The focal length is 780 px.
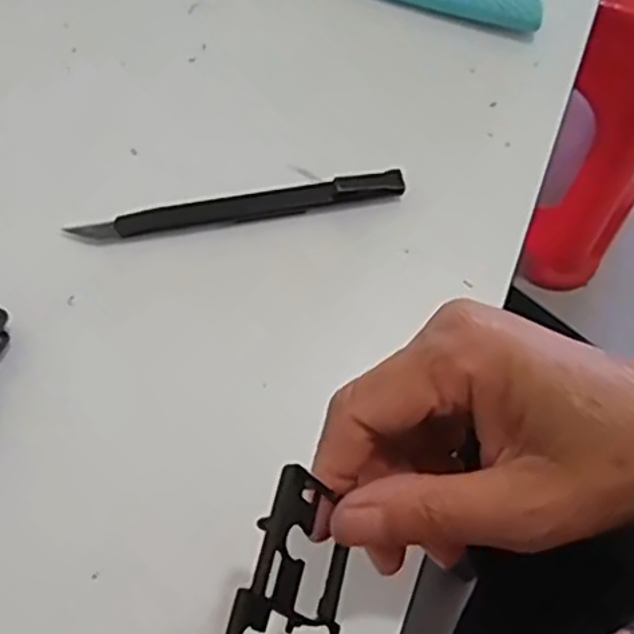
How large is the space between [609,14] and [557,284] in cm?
48.2

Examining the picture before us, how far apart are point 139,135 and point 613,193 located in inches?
33.03

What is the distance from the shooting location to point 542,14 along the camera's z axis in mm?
390

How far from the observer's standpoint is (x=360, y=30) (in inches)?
15.30

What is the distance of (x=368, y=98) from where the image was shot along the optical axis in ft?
1.25

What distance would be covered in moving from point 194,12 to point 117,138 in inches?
3.21

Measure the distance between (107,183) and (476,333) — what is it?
0.673 ft

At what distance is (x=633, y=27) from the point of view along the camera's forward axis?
2.658 ft

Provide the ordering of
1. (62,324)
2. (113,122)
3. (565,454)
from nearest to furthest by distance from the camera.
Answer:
(565,454)
(62,324)
(113,122)

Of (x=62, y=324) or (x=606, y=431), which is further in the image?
(x=62, y=324)

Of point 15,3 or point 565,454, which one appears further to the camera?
point 15,3

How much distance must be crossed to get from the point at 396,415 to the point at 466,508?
1.27 inches

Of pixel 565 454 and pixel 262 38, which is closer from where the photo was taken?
pixel 565 454

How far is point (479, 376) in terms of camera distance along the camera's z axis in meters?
0.21

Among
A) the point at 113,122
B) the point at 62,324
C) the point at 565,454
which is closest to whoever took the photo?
the point at 565,454

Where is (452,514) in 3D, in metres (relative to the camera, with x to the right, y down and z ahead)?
(0.038, 0.055, 0.215)

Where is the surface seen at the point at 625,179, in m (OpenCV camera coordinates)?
(0.405, -0.179, 1.031)

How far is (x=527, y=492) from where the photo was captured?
215mm

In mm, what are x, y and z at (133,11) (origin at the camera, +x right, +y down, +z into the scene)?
(-91, -152, 392)

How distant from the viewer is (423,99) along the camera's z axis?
383 mm

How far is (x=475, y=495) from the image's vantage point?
8.54 inches

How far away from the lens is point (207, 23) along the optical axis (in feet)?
1.28

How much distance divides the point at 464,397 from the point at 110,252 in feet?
0.61
